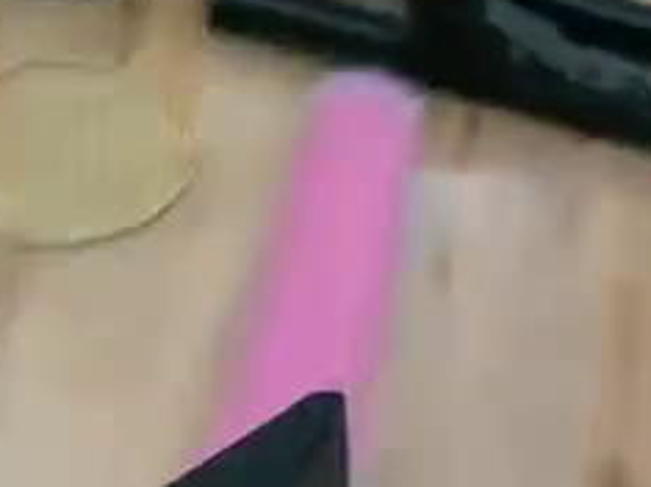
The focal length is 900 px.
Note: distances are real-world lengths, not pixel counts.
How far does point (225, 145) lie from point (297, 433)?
8.55 inches

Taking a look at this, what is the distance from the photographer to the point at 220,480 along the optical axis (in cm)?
8.0

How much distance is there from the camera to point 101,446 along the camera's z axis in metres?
0.24

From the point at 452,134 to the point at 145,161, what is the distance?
109 millimetres

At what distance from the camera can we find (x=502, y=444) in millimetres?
256

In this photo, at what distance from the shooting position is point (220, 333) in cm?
26.2

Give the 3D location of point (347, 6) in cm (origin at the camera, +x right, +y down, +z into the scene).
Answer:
(1.0, -8.6, 33.2)

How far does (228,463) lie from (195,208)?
0.676ft

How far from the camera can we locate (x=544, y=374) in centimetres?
27.1

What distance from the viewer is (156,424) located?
0.24 meters

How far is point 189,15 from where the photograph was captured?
0.25 metres

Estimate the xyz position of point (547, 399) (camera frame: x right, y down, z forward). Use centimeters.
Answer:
(6.8, 4.8, 26.6)

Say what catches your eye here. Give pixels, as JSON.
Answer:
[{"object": "pink cylinder", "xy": [336, 239]}, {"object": "clear yellowish ribbed plastic cup", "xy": [59, 9]}]

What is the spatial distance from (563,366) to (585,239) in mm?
52

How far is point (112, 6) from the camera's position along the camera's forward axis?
0.23 metres
